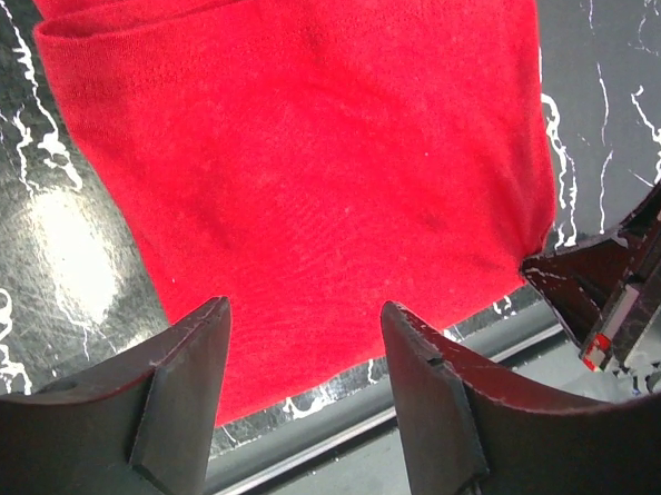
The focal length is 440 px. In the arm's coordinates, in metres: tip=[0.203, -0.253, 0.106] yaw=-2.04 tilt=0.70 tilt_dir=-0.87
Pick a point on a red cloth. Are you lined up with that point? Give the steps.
Red cloth: at (314, 152)
Where the gripper would land if it went straight down: (259, 260)
Offset right in the image ~ 0.027 m
Offset up in the image ~ 0.054 m
Image right, in the arm's axes = (cos(yaw), sin(yaw)) = (cos(-2.04), sin(-2.04)) = (-0.452, -0.892)
Image up, in the arm's axes = (-sin(yaw), cos(yaw)) = (0.892, -0.452)
Move = offset right * image right + offset up * image up = 0.027 * (-0.452, -0.892) + 0.054 * (0.892, -0.452) = (0.036, -0.048) m
New position = tip + move = (0.203, -0.253) + (0.036, -0.048) = (0.239, -0.301) m
Distance to move = sqrt(0.036**2 + (-0.048)**2) = 0.060 m
Lined up (within 0.02 m)? 0.060 >= 0.02, so no
